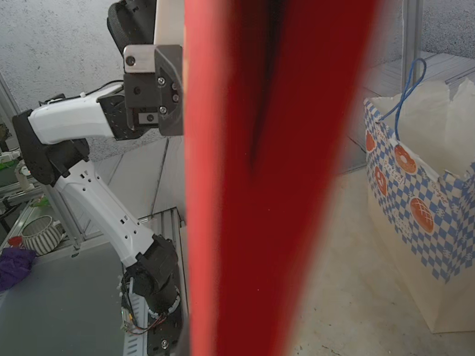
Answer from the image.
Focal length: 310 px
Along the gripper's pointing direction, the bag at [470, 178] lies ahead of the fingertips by 0.242 m.
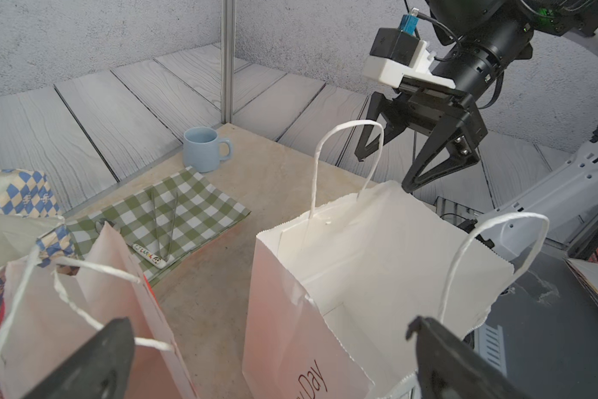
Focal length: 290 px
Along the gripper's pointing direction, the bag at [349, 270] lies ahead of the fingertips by 0.256 m.
